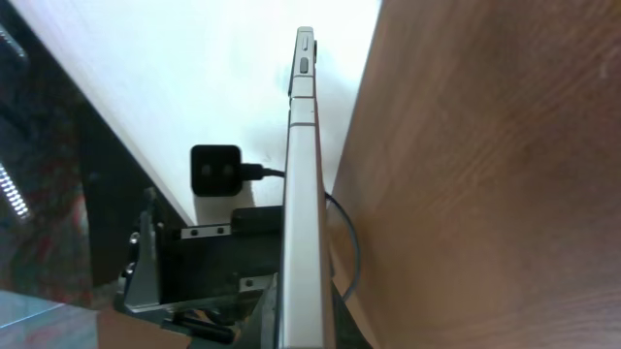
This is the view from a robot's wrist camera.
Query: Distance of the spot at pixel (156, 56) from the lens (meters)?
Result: 0.355 m
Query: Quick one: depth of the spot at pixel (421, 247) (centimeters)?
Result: 50.5 cm
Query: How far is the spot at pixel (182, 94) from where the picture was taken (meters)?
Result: 0.412 m
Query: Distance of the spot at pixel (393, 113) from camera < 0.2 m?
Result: no
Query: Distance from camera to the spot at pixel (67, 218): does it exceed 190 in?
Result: no
